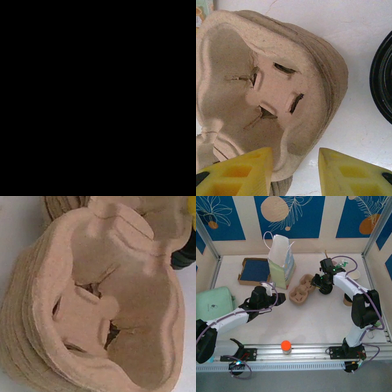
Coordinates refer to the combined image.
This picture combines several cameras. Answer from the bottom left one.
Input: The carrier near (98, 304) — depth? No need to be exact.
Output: 24 cm.
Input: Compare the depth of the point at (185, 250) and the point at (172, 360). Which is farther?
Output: The point at (185, 250).
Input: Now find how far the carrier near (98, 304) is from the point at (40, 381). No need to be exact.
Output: 8 cm.
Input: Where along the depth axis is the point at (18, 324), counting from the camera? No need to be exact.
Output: 17 cm.
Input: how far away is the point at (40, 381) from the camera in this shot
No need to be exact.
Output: 18 cm.
